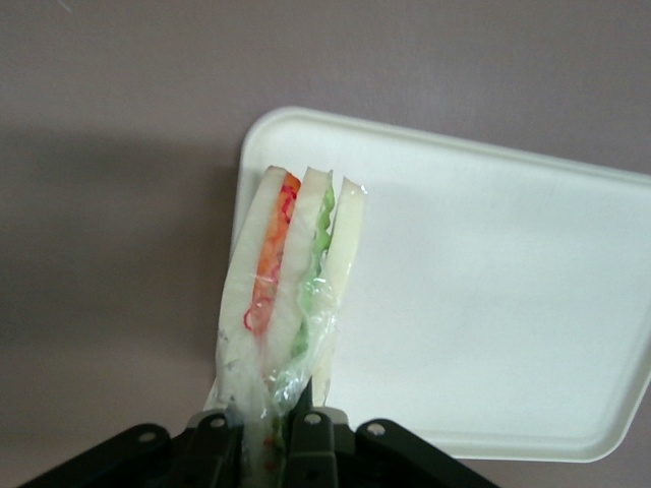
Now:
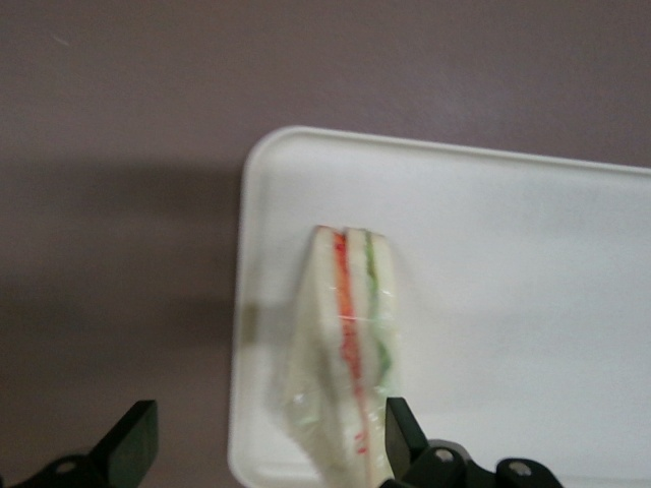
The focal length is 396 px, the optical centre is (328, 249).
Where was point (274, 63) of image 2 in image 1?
[275, 47]
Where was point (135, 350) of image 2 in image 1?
[130, 312]
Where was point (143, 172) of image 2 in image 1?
[145, 143]
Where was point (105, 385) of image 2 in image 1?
[99, 345]
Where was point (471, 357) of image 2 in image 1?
[438, 326]
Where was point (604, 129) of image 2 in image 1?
[564, 129]
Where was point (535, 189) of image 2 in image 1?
[502, 179]
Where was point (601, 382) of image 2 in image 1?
[546, 351]
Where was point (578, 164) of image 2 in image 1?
[540, 158]
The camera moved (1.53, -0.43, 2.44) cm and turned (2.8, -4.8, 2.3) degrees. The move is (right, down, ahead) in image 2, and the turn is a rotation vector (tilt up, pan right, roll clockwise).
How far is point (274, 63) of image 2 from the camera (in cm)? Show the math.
Match in image 1: (275, 47)
Lens distortion: small
Without the rotation = (275, 47) rotated by (-2.8, 4.8, -2.3) degrees = (302, 74)
Disparity in x = 302 - 274 = 28 px
Pixels from centre = 302 - 328 = -26 px
Depth = (focal length * move right - pixels from centre * move ahead) / disparity = (396 * 1.53 - (-26) * 2.44) / 28 = (605.88 - (-63.44)) / 28 = 669.32 / 28 = 23.9 cm
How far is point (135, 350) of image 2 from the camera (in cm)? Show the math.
Match in image 1: (130, 312)
Lens distortion: small
Without the rotation = (130, 312) rotated by (-2.8, 4.8, -2.3) degrees = (171, 336)
Disparity in x = 171 - 135 = 36 px
Pixels from centre = 171 - 328 = -157 px
Depth = (focal length * move right - pixels from centre * move ahead) / disparity = (396 * 1.53 - (-157) * 2.44) / 36 = (605.88 - (-383.08)) / 36 = 988.96 / 36 = 27.5 cm
